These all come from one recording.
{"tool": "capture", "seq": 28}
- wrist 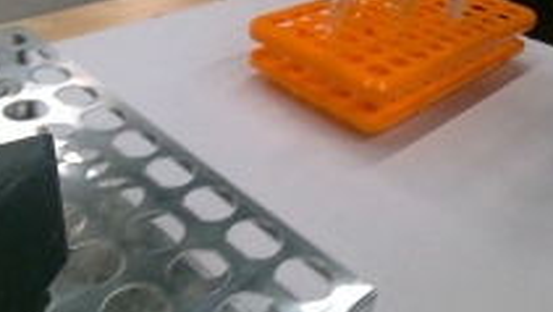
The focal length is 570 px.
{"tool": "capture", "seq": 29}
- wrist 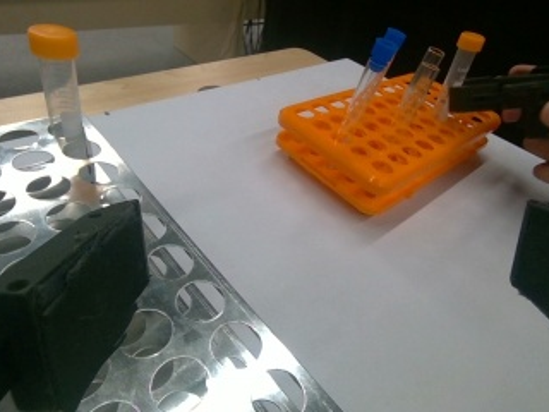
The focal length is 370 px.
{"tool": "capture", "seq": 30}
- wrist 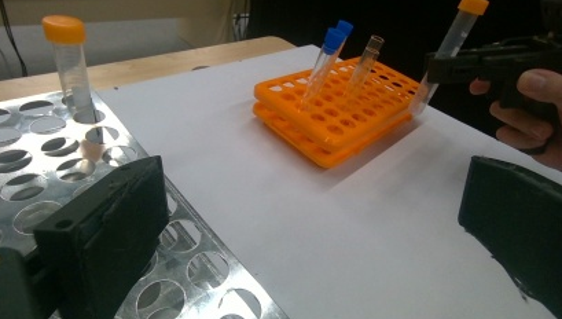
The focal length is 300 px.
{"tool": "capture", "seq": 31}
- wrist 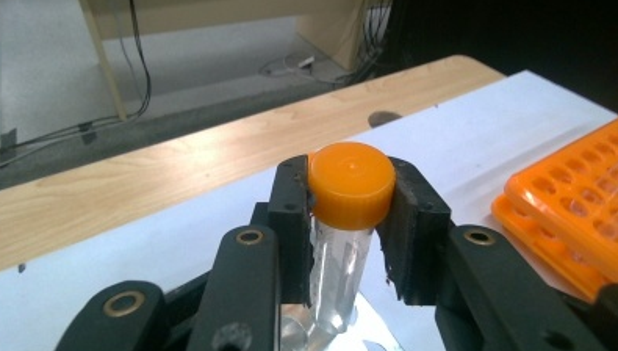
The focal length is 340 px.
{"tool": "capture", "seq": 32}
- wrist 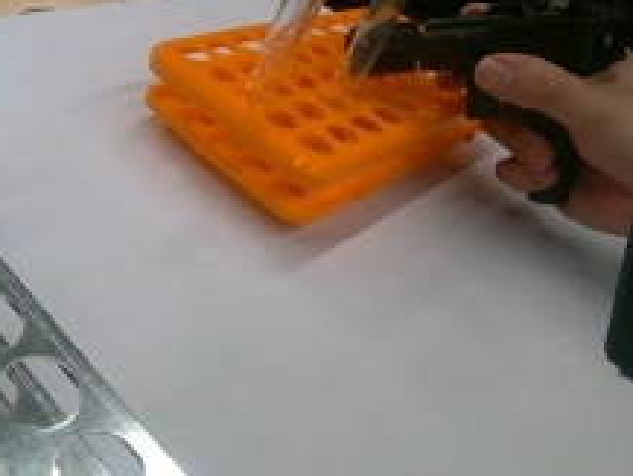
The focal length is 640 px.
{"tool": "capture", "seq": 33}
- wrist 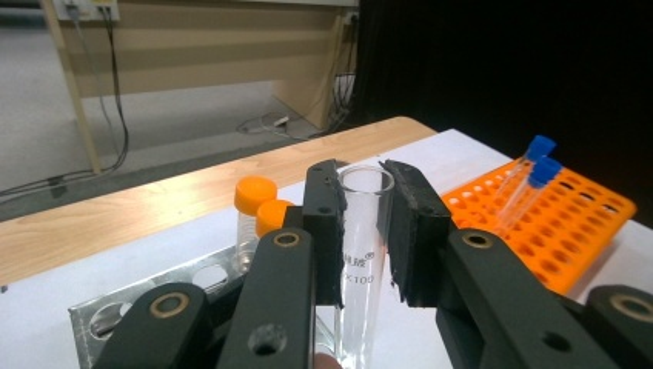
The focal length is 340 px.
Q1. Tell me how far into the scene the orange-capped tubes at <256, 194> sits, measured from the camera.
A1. 16 centimetres.

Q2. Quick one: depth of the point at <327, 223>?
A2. 8 centimetres from the camera.

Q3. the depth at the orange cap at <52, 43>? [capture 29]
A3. Looks like 18 centimetres.

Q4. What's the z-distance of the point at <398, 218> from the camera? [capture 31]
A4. That's 9 centimetres.

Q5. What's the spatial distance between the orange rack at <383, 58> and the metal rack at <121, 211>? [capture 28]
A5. About 24 centimetres, straight-line.

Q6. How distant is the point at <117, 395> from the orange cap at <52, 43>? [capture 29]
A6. That's roughly 16 centimetres.

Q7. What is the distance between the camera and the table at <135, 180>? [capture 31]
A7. Roughly 30 centimetres.

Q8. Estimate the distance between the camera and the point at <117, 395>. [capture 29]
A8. Approximately 12 centimetres.

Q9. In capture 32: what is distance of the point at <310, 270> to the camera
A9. That's 31 centimetres.

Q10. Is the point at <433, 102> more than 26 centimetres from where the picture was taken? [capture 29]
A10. Yes.

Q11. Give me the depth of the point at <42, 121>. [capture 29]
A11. That's 22 centimetres.

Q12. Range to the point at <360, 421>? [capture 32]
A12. Approximately 26 centimetres.

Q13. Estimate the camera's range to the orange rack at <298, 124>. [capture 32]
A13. I'd say 32 centimetres.

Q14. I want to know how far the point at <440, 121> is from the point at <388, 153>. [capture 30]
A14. About 15 centimetres apart.

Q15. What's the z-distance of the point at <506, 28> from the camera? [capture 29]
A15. Approximately 91 centimetres.

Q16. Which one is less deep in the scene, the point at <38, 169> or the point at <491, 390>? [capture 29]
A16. It looks like the point at <38, 169> is nearer.

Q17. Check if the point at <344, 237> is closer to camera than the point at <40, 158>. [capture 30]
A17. No.

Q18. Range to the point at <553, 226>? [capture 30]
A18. The camera is 7 centimetres from the point at <553, 226>.

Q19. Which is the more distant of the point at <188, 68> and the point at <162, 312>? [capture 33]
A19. The point at <188, 68>, I'd say.

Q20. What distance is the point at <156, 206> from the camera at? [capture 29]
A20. Maybe 18 centimetres.

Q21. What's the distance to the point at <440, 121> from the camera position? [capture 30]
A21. Looks like 46 centimetres.

